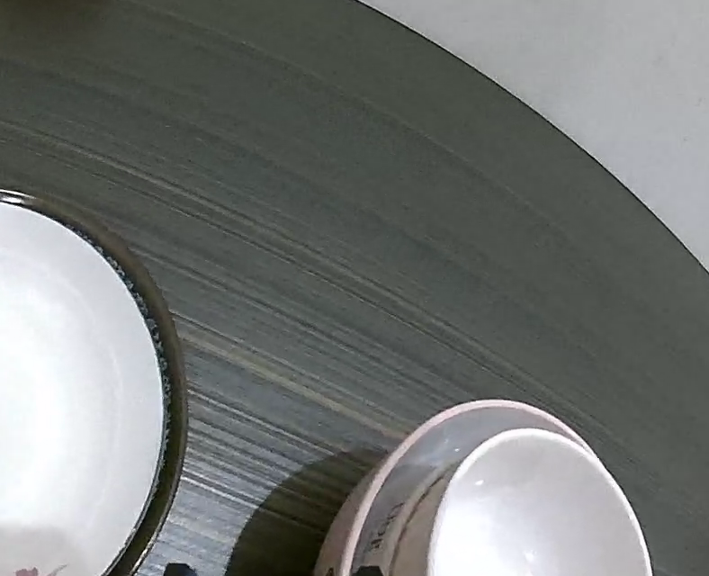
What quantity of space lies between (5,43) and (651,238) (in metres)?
0.581

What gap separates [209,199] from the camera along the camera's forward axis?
27.7 cm

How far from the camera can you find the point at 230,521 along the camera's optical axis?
0.679 feet

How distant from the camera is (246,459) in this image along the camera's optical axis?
22.3cm

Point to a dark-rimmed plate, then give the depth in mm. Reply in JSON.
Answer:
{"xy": [173, 386], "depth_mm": 192}

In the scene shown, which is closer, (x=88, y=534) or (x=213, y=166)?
(x=88, y=534)

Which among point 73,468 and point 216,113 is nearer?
point 73,468

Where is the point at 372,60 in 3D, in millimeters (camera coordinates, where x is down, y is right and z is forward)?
(-182, 20, 414)

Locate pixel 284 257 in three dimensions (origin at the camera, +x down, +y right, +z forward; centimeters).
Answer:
(-1.6, -3.5, 28.1)

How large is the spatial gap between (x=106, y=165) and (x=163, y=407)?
0.469 ft

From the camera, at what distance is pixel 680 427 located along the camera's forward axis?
0.409 metres

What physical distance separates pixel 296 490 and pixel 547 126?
0.434 metres

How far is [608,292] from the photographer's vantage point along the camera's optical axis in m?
0.425

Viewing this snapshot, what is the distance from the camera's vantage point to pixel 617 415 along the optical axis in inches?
14.35

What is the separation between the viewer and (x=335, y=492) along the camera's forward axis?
9.27 inches

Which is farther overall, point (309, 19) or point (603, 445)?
point (309, 19)

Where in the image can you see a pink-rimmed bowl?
(354, 530)

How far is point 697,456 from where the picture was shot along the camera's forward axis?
0.409 metres

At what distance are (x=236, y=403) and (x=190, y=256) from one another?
0.075 metres
